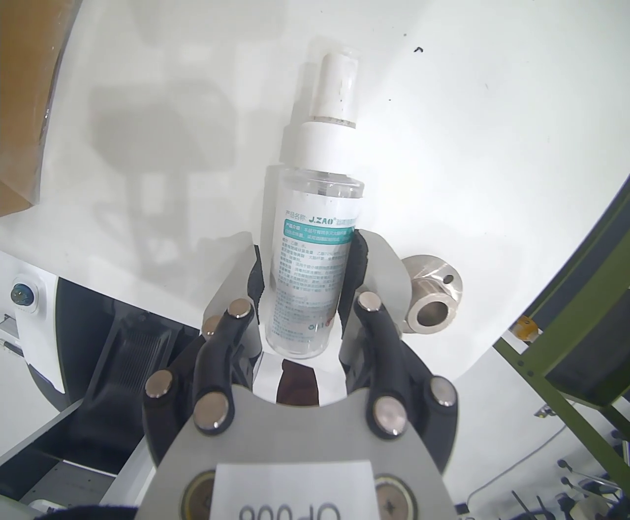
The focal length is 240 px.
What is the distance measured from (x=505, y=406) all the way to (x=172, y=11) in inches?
74.83

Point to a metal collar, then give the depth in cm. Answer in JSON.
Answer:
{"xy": [432, 300], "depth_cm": 13.3}

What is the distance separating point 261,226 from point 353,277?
6.3cm

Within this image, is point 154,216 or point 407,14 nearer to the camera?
point 407,14

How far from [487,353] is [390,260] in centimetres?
135.1

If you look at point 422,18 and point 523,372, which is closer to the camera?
point 422,18

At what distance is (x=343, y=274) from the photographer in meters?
0.12

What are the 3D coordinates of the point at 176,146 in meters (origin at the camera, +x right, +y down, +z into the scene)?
(-0.067, -0.056, 0.122)

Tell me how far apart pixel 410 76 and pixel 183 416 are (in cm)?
16.4

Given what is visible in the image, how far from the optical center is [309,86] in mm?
112

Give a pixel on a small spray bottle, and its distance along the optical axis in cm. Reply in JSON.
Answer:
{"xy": [316, 197], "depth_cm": 9.9}

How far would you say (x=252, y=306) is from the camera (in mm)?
91

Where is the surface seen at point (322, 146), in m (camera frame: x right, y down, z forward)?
(0.008, -0.045, 0.100)

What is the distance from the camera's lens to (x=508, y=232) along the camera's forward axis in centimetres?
14.0

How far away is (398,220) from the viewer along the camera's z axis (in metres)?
0.14

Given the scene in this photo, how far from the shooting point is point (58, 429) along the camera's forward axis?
0.47 metres

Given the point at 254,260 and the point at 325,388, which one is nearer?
the point at 254,260

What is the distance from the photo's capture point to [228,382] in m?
0.07

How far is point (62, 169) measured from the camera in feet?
0.41
